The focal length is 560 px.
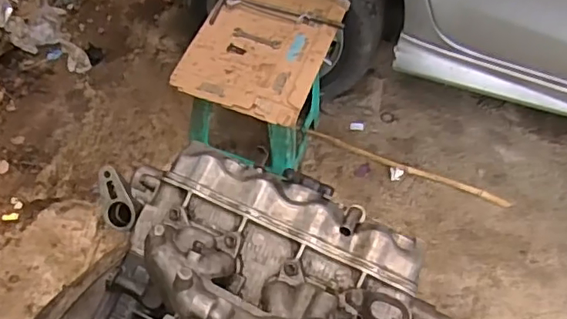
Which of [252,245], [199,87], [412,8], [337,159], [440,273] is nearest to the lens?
[252,245]

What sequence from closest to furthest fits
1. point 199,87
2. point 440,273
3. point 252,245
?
1. point 252,245
2. point 199,87
3. point 440,273

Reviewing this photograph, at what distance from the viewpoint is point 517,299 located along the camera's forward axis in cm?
143.6

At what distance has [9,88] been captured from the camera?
63.70 inches

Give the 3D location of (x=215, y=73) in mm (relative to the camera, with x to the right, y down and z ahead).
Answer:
(-147, -184, 1192)

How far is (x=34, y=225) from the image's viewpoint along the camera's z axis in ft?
4.677

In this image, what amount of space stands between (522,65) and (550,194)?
1.404 ft

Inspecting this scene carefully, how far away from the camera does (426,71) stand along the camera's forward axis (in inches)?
56.15

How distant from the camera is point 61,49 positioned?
1.700 meters

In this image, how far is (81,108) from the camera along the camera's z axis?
1.623 metres

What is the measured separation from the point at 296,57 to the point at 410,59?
0.341 m

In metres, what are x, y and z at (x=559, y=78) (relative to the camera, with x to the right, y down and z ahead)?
(0.668, -0.194, 1.377)

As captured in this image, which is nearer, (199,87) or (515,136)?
(199,87)

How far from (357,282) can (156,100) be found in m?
1.235

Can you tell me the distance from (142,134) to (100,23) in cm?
43.0

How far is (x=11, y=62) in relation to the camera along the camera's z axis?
65.03 inches

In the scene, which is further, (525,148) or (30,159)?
(525,148)

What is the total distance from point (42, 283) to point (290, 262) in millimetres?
985

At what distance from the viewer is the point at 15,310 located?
1313mm

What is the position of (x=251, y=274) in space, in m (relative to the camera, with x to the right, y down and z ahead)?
(-0.036, 0.129, 0.616)

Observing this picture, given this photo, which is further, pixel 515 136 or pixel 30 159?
pixel 515 136

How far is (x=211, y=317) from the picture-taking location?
49.3 cm

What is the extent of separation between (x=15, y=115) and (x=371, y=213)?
1.064 meters
